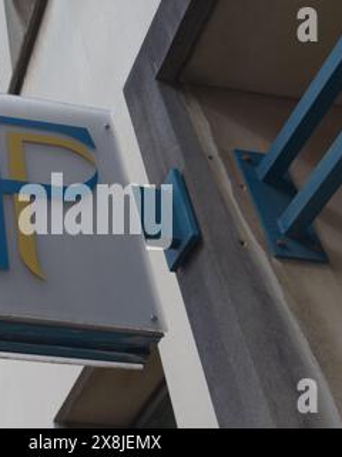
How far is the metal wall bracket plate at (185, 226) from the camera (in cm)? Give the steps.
Opposite edges: (175, 168), (174, 271)
True size ~ 38.1 cm
Apparent size = sqrt((175 - 174)**2 + (271 - 168)**2) = 103 px
Focal length ~ 690 px
Depth = focal length * true size / apparent size = 690 * 38.1 / 103 = 255.2 cm
